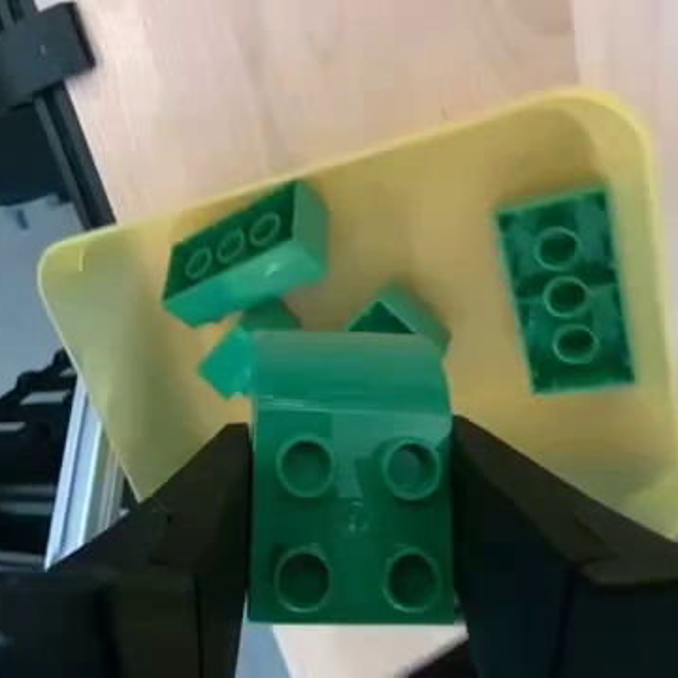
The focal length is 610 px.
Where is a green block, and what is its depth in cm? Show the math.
Location: (351, 565)
Edges: (352, 334), (352, 622)
Size in the image = 622 - 334 = 288 px
Actual size: about 4.5 cm
Depth = focal length * actual size / size in the image = 610 * 4.5 / 288 = 9.5 cm
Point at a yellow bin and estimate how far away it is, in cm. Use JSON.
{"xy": [413, 194], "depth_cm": 21.5}
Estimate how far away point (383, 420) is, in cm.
9.1
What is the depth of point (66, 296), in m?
0.216
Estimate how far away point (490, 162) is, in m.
0.199
